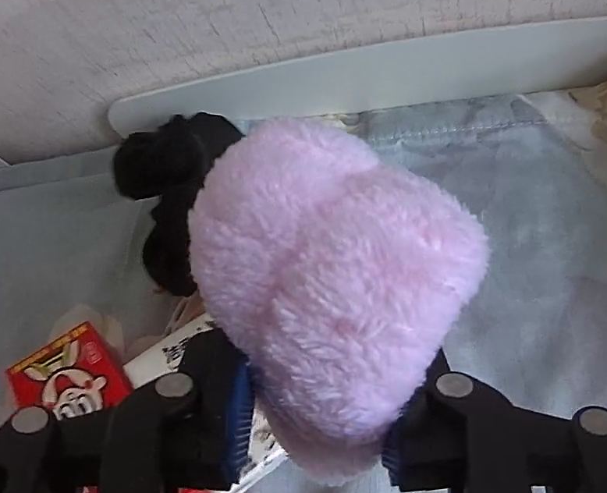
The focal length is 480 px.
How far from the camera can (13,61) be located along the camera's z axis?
0.579 ft

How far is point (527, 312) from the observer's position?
0.163 meters

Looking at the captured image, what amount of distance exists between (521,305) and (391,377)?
108 millimetres

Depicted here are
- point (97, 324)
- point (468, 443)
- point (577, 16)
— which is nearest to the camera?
point (468, 443)

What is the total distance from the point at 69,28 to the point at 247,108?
0.280ft

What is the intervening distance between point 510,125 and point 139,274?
177 mm

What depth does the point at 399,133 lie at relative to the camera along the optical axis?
0.624ft

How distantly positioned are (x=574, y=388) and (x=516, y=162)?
0.092 m

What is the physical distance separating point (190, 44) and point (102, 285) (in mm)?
122

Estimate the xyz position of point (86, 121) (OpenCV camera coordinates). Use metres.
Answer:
(-0.111, -0.061, 0.221)

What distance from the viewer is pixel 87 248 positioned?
0.752ft

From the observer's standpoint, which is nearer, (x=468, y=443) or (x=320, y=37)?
(x=468, y=443)

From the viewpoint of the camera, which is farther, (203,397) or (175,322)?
(175,322)

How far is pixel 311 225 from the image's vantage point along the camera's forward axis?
0.084m

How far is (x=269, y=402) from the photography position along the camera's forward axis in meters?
0.093

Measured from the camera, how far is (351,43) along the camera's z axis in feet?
0.563

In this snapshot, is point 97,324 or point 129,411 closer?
point 129,411

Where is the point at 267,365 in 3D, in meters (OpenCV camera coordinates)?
(-0.007, 0.023, 0.088)

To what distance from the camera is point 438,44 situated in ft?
0.540

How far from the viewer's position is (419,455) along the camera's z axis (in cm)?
7.1

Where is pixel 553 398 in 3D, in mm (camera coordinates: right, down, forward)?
(89, 58, 150)

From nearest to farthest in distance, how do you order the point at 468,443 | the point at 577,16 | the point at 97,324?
1. the point at 468,443
2. the point at 577,16
3. the point at 97,324

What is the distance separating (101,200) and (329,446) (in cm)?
19.6
